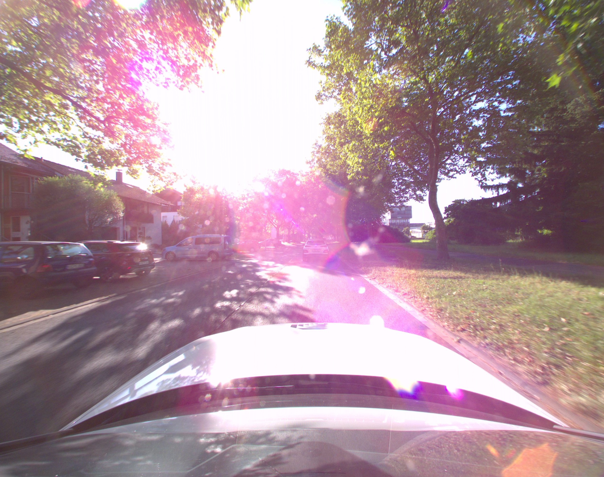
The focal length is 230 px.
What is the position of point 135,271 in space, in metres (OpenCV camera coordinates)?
(-6.34, 1.27, 8.38)

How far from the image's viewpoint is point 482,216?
21756 mm

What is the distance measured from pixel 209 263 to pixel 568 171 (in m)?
26.4

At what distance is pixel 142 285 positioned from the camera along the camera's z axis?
7.56 meters

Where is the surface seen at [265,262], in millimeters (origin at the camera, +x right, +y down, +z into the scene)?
(-2715, 1661, 15047)

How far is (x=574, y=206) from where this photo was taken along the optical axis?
52.2ft

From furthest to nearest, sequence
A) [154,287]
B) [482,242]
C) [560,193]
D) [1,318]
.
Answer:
[482,242] → [560,193] → [154,287] → [1,318]

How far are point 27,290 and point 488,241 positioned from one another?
39.6m

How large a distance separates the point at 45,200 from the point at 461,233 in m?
43.5

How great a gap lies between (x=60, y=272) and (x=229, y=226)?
33.1 m

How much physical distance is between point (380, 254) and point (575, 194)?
524 inches

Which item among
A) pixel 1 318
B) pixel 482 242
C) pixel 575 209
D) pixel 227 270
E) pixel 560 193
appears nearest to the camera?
pixel 1 318

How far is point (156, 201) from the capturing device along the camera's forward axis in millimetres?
26781

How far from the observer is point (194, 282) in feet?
26.8

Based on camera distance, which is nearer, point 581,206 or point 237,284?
point 237,284

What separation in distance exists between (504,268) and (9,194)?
29.0 metres

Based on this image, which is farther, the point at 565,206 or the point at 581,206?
the point at 565,206

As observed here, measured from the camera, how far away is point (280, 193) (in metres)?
39.3

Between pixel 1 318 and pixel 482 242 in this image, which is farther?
pixel 482 242

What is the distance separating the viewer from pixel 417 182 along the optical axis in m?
14.1

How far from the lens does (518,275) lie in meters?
6.93

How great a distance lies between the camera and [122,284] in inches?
306

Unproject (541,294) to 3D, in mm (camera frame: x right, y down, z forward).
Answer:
(5044, 1221, 4847)
